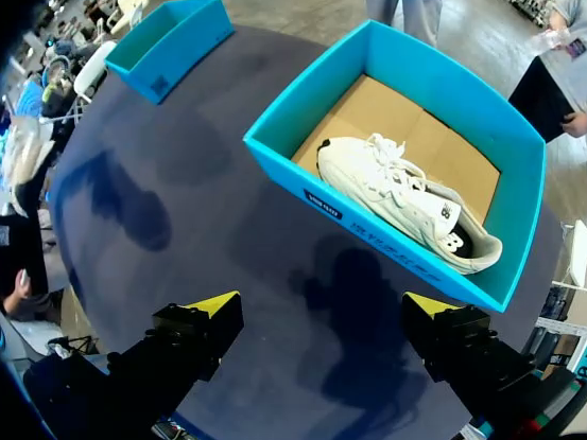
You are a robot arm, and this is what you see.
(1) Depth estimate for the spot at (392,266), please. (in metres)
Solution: It's 0.319 m away.
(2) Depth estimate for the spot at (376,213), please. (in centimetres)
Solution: The spot at (376,213) sits about 26.8 cm away.
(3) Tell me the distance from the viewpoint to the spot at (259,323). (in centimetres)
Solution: Looks like 33.8 cm.
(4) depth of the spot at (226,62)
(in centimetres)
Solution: Around 43.7 cm.
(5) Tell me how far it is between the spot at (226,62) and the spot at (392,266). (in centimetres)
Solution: I'd say 58.1 cm.
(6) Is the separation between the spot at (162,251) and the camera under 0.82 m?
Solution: Yes.
